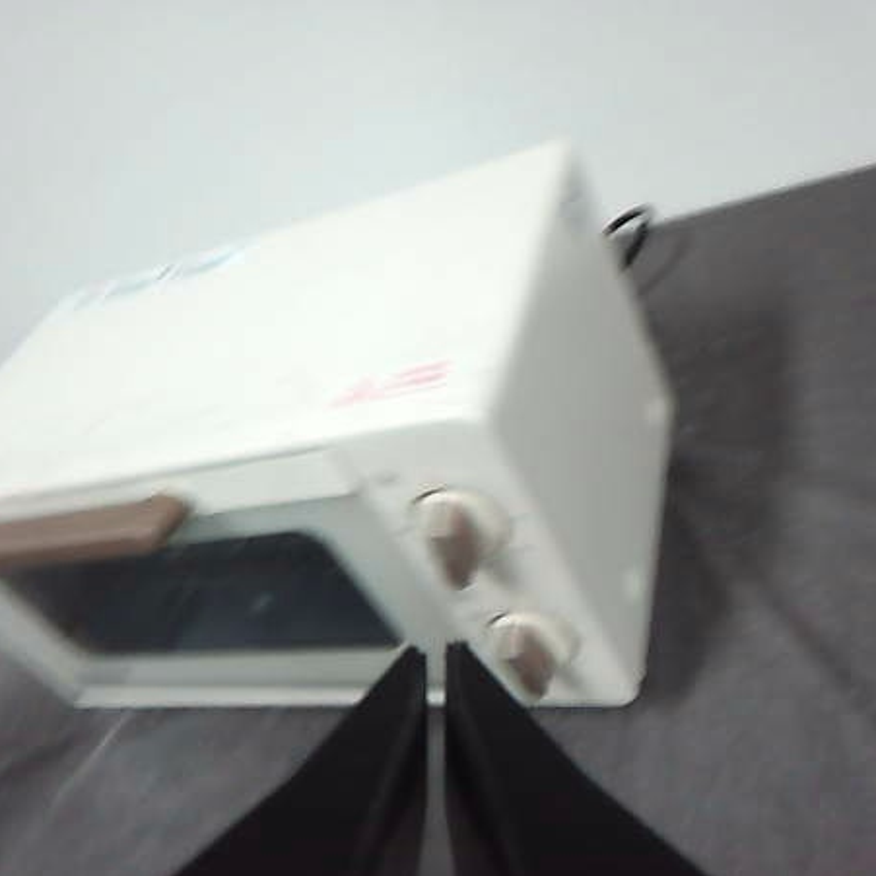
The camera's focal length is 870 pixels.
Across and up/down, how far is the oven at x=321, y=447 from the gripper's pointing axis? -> Move the gripper 4.0 cm left and 3.8 cm down.
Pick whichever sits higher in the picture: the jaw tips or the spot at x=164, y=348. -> In the picture, the spot at x=164, y=348 appears higher than the jaw tips.
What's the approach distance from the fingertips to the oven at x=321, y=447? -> Roughly 19.4 cm.
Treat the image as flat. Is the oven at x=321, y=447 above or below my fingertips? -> In the image, the oven at x=321, y=447 is above the fingertips.
